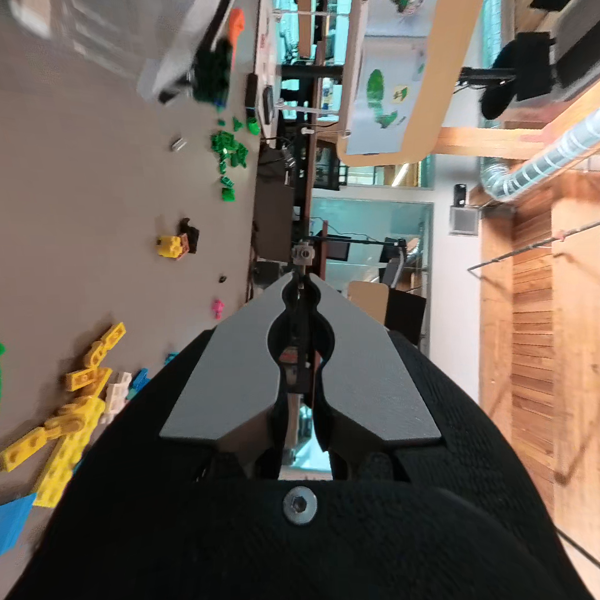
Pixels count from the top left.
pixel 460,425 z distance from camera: 66 mm
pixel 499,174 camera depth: 3029 mm
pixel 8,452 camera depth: 112 mm
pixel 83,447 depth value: 150 mm
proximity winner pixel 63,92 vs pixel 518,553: pixel 518,553
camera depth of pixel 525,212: 3692 mm
